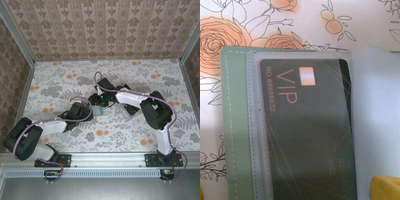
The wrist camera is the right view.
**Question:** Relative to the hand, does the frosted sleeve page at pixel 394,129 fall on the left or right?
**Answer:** Right.

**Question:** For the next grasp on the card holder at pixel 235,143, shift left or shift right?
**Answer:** Left.

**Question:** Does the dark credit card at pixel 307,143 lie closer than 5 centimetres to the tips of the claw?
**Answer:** Yes.

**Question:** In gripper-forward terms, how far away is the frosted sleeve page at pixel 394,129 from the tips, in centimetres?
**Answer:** Approx. 2.2 centimetres.

